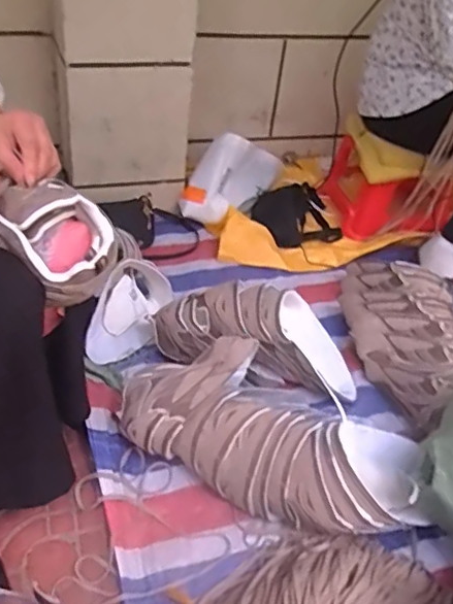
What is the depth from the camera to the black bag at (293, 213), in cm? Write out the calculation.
Opposite edges: (250, 209), (342, 236)
Real size across the line of sight: about 26.1 cm
Apparent size = sqrt((342 - 250)^2 + (236 - 209)^2) = 96 px
Focal length: about 590 px
Depth = focal length * real size / apparent size = 590 * 26.1 / 96 = 160.4 cm
